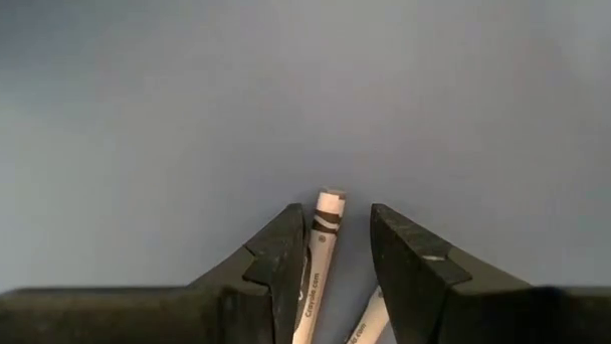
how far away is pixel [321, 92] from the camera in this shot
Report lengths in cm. roughly 10.7 centimeters
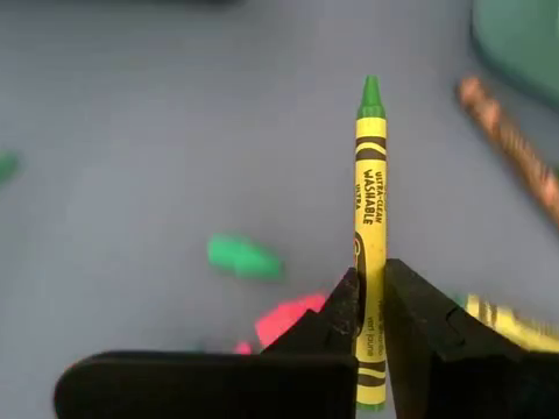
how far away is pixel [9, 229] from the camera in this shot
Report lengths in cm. roughly 14.3 centimeters
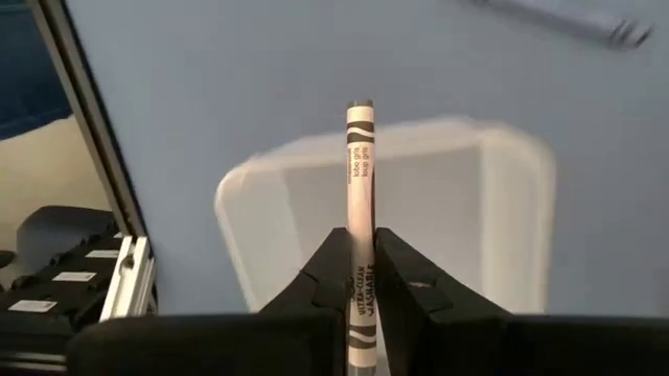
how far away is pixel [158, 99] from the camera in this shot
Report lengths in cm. roughly 19.9 centimeters
